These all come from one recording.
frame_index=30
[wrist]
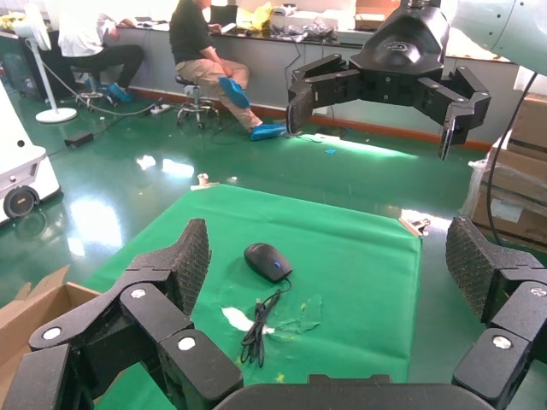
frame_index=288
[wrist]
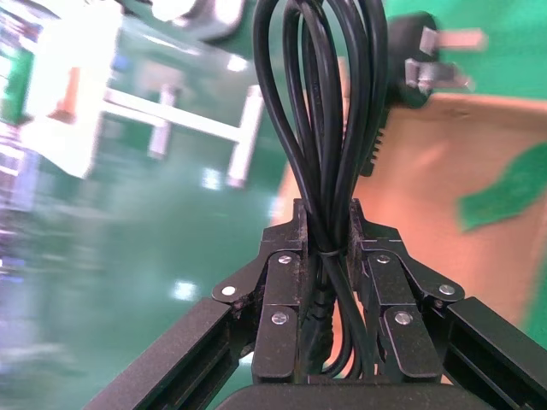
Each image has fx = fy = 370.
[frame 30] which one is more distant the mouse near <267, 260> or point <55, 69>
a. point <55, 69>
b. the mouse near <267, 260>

a. point <55, 69>

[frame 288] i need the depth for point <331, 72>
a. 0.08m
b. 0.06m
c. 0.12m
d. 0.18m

c. 0.12m

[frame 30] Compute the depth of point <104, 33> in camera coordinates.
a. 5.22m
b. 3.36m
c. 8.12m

b. 3.36m

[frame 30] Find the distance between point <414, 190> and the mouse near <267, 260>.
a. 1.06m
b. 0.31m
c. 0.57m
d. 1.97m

d. 1.97m

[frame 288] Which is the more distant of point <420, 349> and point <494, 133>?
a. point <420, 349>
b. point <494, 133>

b. point <494, 133>

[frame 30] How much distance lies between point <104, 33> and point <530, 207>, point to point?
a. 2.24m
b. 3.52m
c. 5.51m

b. 3.52m

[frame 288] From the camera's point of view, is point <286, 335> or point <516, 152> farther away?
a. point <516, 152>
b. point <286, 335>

a. point <516, 152>

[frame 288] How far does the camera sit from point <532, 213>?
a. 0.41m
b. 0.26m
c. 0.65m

b. 0.26m

